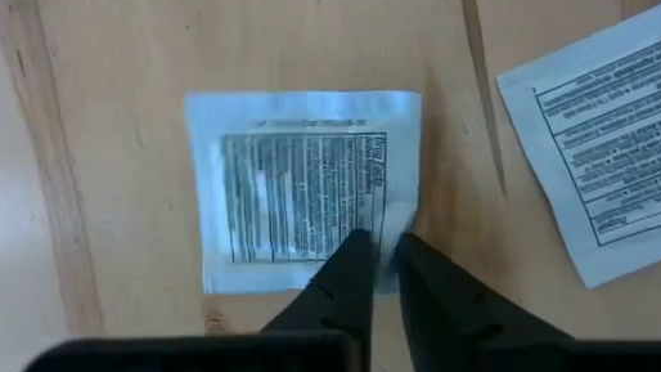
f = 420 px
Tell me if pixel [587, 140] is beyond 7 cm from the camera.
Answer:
yes
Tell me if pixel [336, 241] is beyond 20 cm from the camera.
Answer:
no
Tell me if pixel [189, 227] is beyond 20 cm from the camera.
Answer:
no
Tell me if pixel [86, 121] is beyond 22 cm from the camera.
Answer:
no
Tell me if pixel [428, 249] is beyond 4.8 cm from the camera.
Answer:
yes
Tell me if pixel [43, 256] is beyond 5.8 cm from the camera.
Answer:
yes
